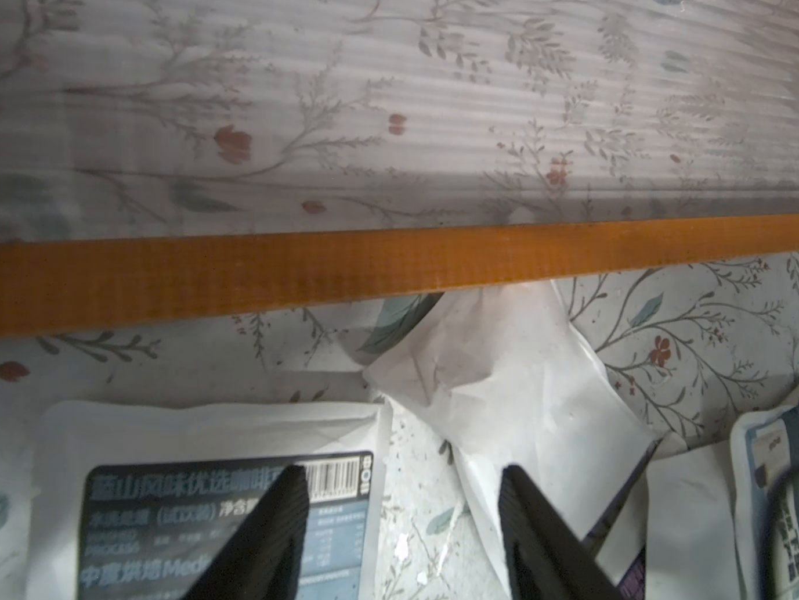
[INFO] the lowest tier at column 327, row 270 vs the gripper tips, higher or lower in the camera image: higher
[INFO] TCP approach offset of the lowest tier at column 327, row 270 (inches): 1.5
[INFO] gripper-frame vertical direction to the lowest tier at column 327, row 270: up
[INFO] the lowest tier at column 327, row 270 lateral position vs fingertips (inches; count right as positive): -0.8
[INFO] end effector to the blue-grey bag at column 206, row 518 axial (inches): 0.5
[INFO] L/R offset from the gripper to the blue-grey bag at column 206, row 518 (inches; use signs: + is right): -2.4
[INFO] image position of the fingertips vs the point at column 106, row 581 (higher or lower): higher
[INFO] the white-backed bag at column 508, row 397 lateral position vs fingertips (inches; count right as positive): +1.6
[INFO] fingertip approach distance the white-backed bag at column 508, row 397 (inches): 1.8
